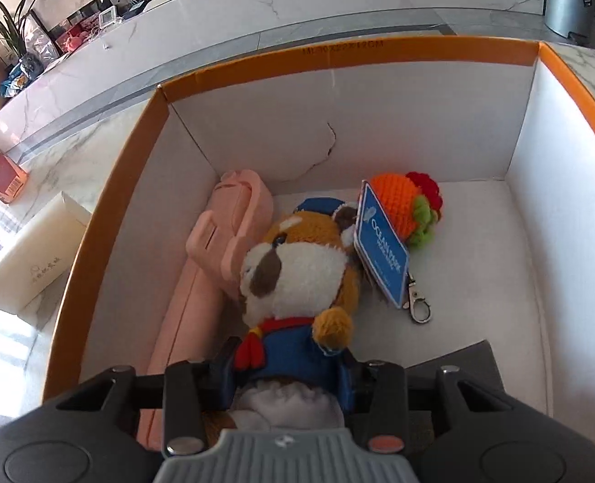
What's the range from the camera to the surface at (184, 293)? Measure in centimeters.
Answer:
17
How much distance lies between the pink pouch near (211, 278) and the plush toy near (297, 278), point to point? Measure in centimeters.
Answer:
7
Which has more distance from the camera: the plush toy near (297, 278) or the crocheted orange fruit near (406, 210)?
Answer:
crocheted orange fruit
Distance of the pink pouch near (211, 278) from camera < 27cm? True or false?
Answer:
True.
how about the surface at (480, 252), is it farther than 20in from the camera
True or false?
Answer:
False.
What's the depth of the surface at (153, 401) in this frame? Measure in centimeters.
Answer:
8
